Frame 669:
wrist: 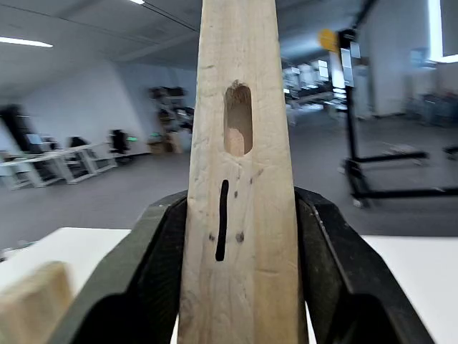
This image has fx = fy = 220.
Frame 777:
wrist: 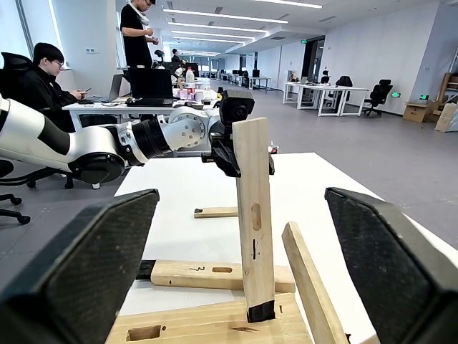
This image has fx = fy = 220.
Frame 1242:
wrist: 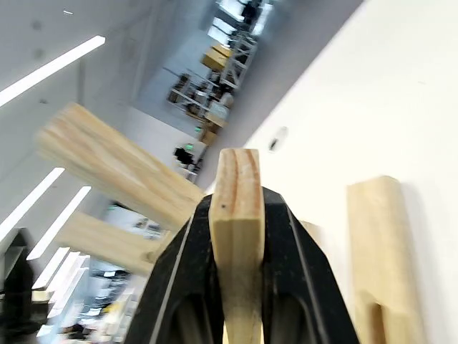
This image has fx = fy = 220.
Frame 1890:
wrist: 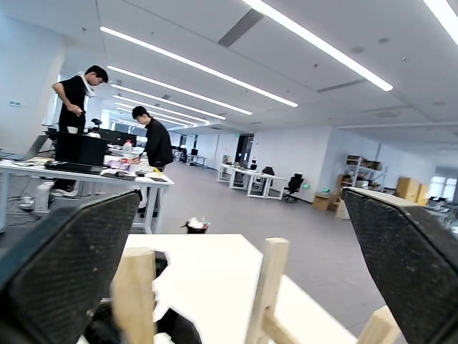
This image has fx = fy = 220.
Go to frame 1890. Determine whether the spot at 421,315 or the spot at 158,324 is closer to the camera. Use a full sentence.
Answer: Depth-wise, of the spot at 421,315 and the spot at 158,324, the nearer is the spot at 421,315.
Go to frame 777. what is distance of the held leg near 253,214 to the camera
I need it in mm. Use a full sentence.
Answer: Looking through the camera, the held leg near 253,214 is about 242 millimeters away.
